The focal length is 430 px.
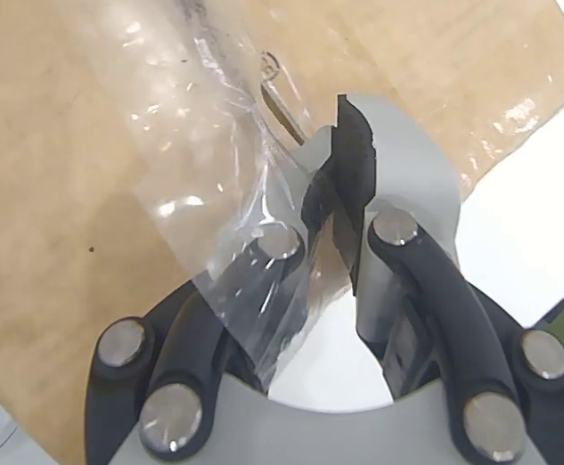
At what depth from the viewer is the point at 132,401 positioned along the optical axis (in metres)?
0.075

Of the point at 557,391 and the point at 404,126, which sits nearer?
the point at 557,391

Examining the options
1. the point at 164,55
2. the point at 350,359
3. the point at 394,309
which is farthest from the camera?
the point at 350,359

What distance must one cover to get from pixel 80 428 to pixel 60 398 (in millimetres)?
12

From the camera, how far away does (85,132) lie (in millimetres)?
144

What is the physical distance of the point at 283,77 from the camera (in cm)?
14.5

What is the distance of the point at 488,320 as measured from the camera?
0.072 metres

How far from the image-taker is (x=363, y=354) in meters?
0.352

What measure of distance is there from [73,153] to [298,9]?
8.9cm

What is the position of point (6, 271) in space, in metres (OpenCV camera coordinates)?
(-0.086, 0.011, 0.150)

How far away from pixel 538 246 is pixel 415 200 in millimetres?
322

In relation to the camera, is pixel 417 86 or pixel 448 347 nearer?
pixel 448 347

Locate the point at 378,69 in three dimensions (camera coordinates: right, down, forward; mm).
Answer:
(34, -59, 148)

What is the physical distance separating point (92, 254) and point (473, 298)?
0.121 metres

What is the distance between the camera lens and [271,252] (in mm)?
88

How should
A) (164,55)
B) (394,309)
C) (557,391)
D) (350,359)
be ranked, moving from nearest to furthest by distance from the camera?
(557,391) → (394,309) → (164,55) → (350,359)

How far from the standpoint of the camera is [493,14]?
0.148 metres

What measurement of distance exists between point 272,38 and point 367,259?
0.312 ft

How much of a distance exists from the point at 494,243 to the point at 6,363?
1.063 ft

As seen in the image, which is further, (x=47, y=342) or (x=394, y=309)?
(x=47, y=342)

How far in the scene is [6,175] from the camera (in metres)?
0.142

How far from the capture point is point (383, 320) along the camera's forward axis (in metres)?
0.092

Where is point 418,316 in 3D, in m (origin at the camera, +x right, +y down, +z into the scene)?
(0.024, 0.015, 0.078)
